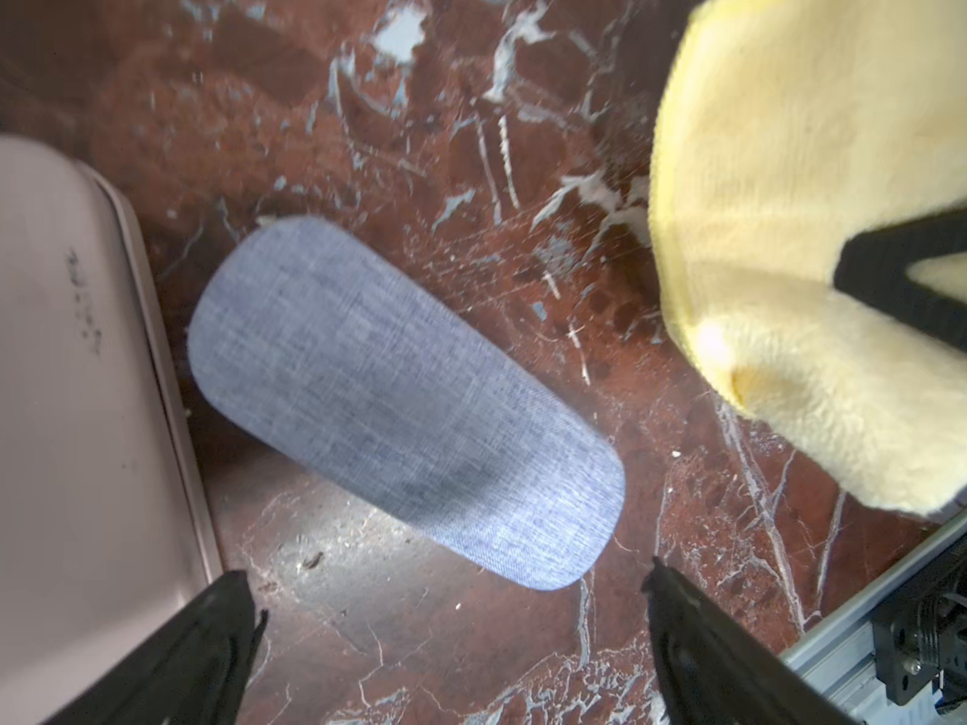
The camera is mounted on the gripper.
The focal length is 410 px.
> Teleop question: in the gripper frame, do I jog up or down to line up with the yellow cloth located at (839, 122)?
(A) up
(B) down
(A)
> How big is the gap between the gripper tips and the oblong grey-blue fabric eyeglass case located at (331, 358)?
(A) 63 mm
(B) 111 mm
(A)
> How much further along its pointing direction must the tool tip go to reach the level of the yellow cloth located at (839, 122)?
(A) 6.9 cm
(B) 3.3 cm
(A)
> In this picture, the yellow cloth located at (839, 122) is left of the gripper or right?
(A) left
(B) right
(B)
